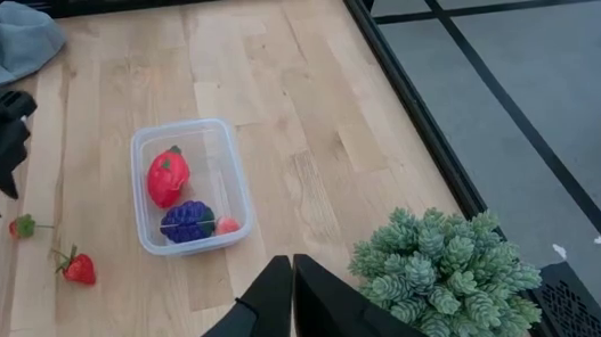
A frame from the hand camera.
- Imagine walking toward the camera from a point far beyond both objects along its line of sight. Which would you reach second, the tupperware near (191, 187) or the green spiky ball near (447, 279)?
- the green spiky ball
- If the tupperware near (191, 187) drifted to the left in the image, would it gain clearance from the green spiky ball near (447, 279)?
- yes
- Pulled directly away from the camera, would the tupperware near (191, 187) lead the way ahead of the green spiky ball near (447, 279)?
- yes
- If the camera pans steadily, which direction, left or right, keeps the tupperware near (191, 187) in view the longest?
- left
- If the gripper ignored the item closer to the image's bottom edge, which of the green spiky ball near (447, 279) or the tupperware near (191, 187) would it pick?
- the tupperware
